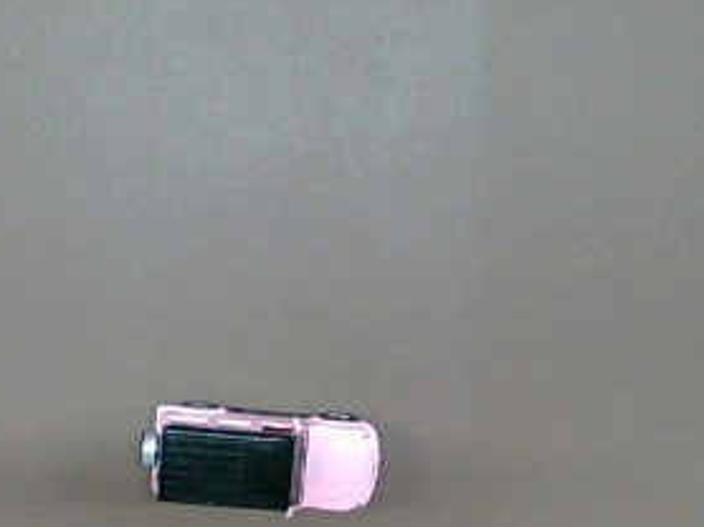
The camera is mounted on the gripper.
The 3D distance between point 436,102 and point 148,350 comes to 21.1 cm.
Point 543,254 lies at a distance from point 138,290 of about 22.9 cm.
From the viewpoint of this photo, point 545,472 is 58.0 cm away.
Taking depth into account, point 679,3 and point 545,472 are 26.8 cm apart.
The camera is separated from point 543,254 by 57.6 cm.
